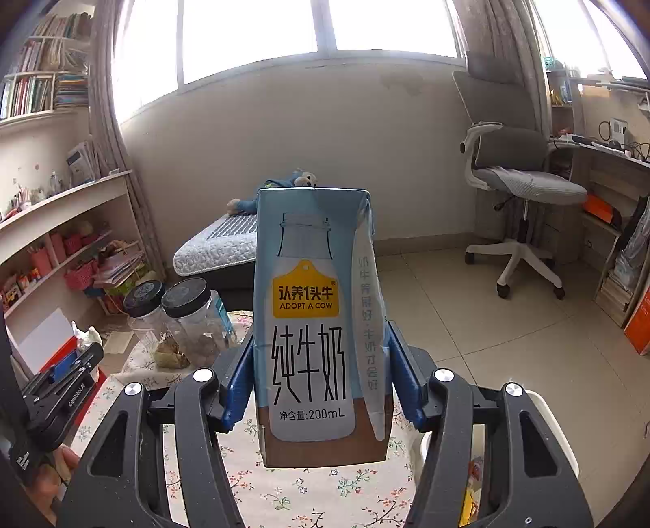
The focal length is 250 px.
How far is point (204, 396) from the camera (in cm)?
6.6
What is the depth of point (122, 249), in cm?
98.1
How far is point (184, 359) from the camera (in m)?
0.417
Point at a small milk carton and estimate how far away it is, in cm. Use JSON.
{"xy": [323, 394], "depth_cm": 8.6}
